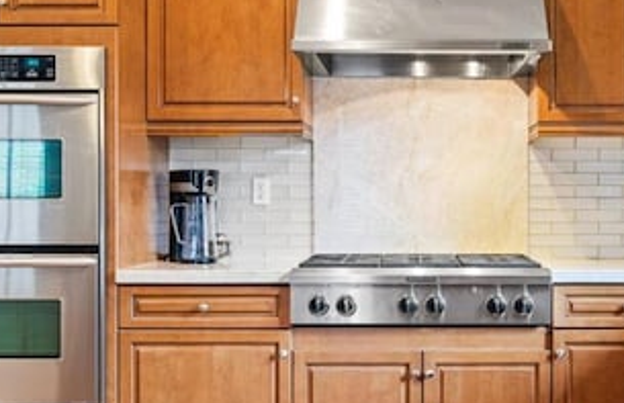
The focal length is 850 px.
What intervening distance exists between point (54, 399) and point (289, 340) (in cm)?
83

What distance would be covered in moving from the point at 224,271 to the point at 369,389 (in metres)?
0.66

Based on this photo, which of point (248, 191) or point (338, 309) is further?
point (248, 191)

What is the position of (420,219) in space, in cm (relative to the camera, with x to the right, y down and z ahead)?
(47, 8, 362)

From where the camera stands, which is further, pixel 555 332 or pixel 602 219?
pixel 602 219

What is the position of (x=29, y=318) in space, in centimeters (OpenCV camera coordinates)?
(-96, 40, 310)

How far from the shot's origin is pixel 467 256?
3.40 m

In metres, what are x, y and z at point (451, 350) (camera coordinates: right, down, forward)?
(0.49, 0.52, 2.94)

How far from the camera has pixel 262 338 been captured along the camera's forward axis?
9.94 feet

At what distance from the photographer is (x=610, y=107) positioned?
319cm

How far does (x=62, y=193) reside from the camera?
309 cm

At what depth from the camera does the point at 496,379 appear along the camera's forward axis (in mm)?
2925

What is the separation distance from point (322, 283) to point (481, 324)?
1.89 ft

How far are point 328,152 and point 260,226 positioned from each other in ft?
1.40

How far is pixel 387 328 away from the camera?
298cm

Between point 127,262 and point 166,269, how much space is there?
0.47ft

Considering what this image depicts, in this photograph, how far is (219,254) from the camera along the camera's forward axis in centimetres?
363

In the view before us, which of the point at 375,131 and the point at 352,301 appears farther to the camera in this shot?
the point at 375,131

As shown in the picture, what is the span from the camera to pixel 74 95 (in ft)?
10.1

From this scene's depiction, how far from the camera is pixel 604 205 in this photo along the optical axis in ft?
11.6

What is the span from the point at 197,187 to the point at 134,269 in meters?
0.44
